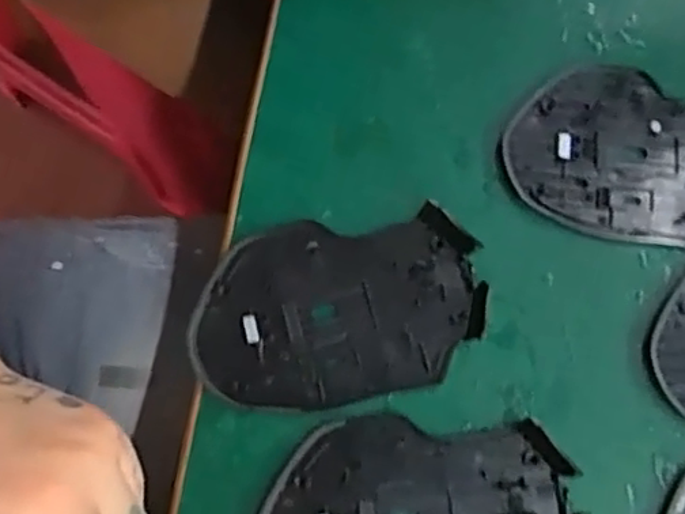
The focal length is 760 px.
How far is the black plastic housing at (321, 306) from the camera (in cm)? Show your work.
Edges: (190, 332), (486, 290)
Actual size ≈ 11.8 cm
Size in the image = √((486 - 190)² + (332 - 290)²) = 299 px
Distance = focal length · actual size / size in the image = 760 · 11.8 / 299 = 30.0 cm
